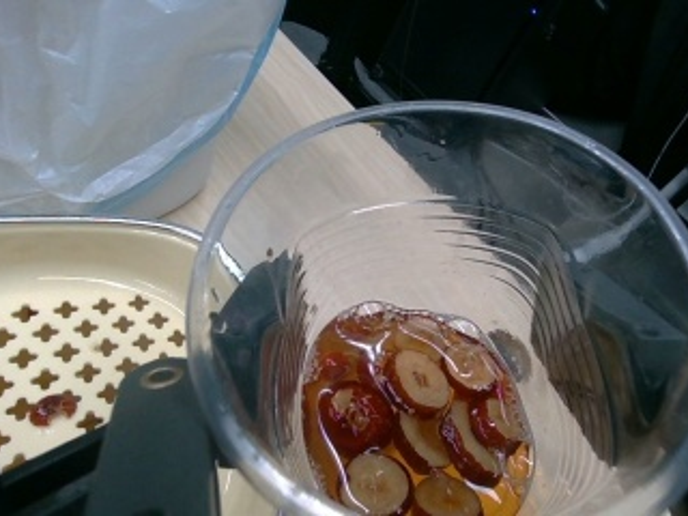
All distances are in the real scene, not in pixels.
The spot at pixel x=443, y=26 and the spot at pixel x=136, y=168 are 155 centimeters apart.
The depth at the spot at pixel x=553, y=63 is 165 centimeters.
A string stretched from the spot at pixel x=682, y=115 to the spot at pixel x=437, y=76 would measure 91 centimeters.
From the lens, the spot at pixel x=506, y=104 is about 174 centimeters away.
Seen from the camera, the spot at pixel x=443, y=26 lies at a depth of 155 centimeters.
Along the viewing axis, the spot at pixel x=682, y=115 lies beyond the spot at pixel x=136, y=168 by 134 centimeters.
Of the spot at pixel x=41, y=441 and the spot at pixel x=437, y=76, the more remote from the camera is the spot at pixel x=437, y=76.
